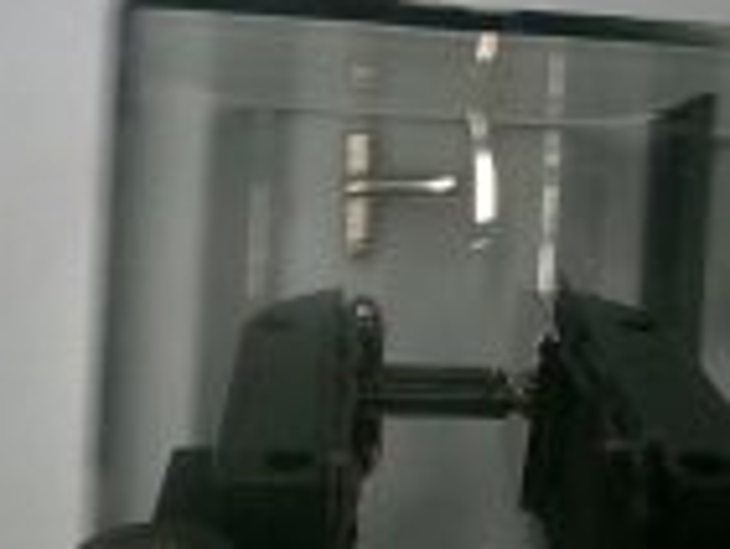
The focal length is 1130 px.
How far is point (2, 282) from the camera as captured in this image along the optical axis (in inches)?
5.57

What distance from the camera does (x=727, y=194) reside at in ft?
0.48

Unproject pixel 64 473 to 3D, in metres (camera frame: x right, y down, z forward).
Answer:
(-0.038, 0.025, 0.141)

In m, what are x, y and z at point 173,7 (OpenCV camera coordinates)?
(-0.017, -0.023, 0.100)

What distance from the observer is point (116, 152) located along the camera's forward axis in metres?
0.10

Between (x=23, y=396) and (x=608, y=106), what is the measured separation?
0.08 m

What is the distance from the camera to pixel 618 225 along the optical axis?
147 millimetres

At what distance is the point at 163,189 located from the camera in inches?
5.58

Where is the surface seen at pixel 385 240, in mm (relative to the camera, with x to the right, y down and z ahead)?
(3, -4, 144)

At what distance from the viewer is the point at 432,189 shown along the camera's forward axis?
0.473 feet

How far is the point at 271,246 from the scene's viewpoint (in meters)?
0.14

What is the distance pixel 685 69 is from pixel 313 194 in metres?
0.05

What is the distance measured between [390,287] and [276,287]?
0.57 inches

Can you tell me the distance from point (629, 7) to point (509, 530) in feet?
0.23

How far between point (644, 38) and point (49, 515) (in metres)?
0.09

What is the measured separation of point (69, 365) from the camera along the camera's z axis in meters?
0.14

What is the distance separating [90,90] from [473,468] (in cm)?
6.8

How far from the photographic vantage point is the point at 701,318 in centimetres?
14.6
